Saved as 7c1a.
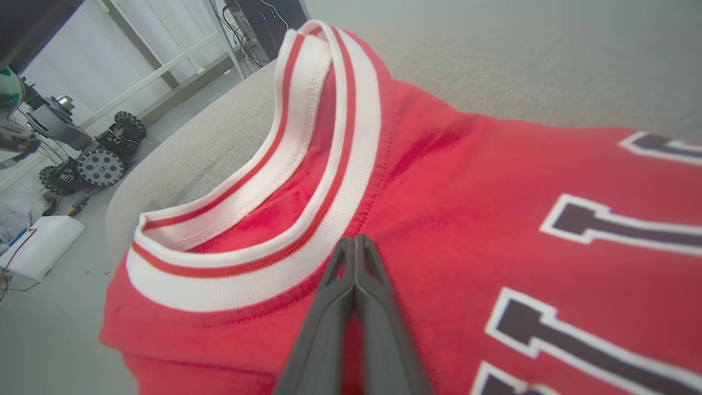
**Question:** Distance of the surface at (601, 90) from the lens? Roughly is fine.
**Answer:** ~14 cm

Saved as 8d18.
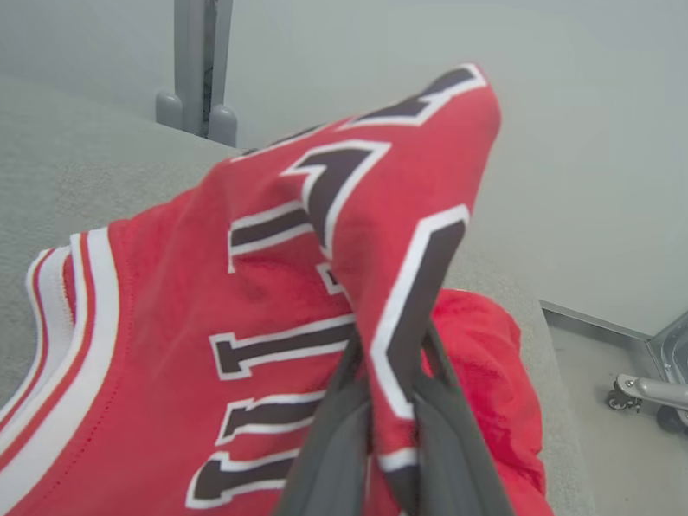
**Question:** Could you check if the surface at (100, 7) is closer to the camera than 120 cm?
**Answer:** yes

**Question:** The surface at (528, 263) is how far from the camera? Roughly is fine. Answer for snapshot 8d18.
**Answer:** ~73 cm

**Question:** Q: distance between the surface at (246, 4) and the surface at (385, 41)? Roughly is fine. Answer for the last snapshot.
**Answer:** ~18 cm

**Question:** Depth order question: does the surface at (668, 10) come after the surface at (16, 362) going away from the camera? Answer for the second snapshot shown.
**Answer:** yes

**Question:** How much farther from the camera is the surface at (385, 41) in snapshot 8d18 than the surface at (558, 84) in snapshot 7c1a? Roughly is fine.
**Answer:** 40 cm

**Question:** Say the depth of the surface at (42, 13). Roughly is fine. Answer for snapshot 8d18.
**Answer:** ~59 cm

